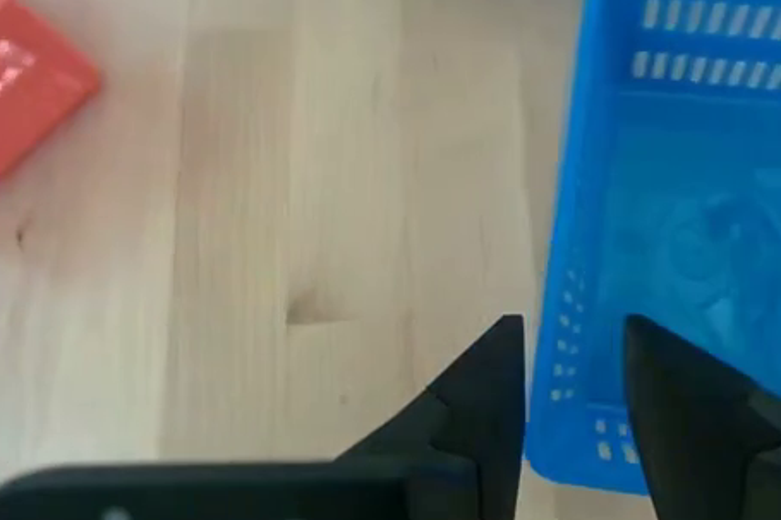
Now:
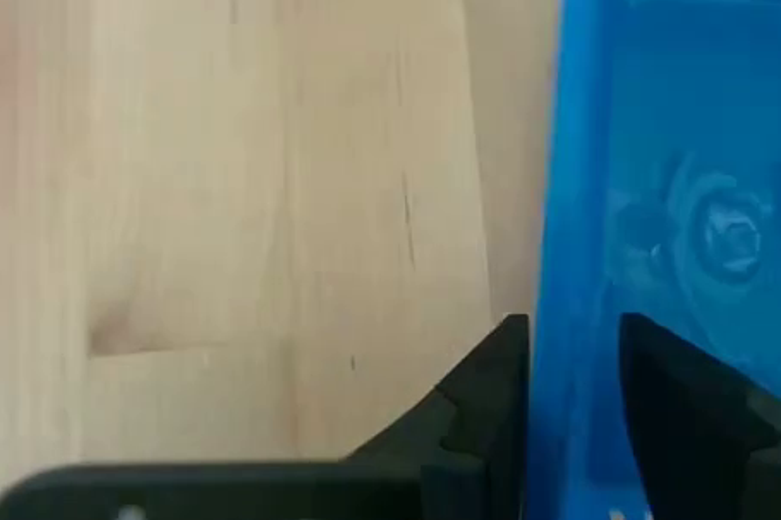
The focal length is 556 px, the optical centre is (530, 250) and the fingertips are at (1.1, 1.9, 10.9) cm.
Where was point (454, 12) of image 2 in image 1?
[514, 107]
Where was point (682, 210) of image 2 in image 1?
[657, 232]
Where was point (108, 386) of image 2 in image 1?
[300, 344]
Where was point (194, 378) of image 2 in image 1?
[351, 339]
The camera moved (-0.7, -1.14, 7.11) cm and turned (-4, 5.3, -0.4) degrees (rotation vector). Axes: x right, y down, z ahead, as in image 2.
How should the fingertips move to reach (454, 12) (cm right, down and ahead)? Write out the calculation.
Same point in image 1: (514, 107)
Lens distortion: small
With the camera's turn undone = (514, 107) rotated by (4, -5.3, 0.4) degrees = (463, 63)
Parallax in y = 63 − 12 = 51 px
Pixels from centre = 63 − 250 = -187 px
Depth = (focal length × move down − pixels from centre × move ahead) ÷ parallax = (556 × (-1.14) − (-187) × 7.11) ÷ 51 = (-633.84 − (-1329.57)) ÷ 51 = 695.73 ÷ 51 = 13.6 cm
Right of the camera = (x − centre x) × depth ÷ focal length = (454 − 530) × 13.6 ÷ 556 = -1.9 cm
Down from the camera = (y − centre y) × depth ÷ focal length = (12 − 250) × 13.6 ÷ 556 = -5.8 cm
Offset = (right, down, depth) − fingertips = (-1.9, -5.8, 13.6) − (1.1, 1.9, 10.9) = (-3.0, -7.7, 2.7) cm
Would the fingertips close on that exact spot? no
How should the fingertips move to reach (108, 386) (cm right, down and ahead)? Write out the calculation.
Same point in image 1: (300, 344)
Lens distortion: small
With the camera's turn undone = (300, 344) rotated by (4, -5.3, 0.4) degrees = (239, 306)
Parallax in x = 239 − 108 = 131 px
Pixels from centre = 239 − 530 = -291 px
Depth = (focal length × move right − pixels from centre × move ahead) ÷ parallax = (556 × (-0.7) − (-291) × 7.11) ÷ 131 = (-389.2 − (-2069.01)) ÷ 131 = 1679.81 ÷ 131 = 12.8 cm
Right of the camera ≈ -9.9 cm
Down from the camera ≈ 3.2 cm
Offset = (right, down, depth) − fingertips = (-9.9, 3.2, 12.8) − (1.1, 1.9, 10.9) = (-11.0, 1.3, 1.9) cm
Would the fingertips close on that exact spot? no
